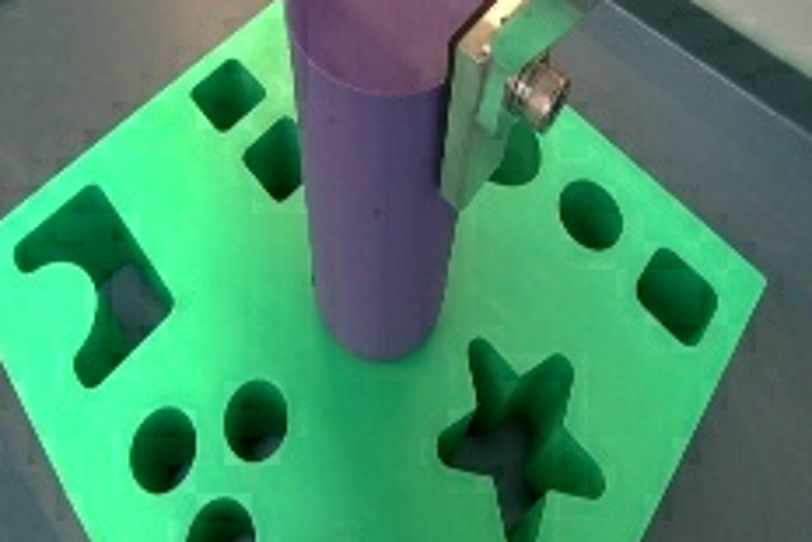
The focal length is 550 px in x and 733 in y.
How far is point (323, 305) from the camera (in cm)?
19.3
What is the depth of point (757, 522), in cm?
22.6
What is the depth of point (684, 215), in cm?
23.1
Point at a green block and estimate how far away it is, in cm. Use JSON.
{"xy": [162, 225], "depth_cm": 22.2}
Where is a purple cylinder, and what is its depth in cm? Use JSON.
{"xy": [376, 8], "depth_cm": 13.1}
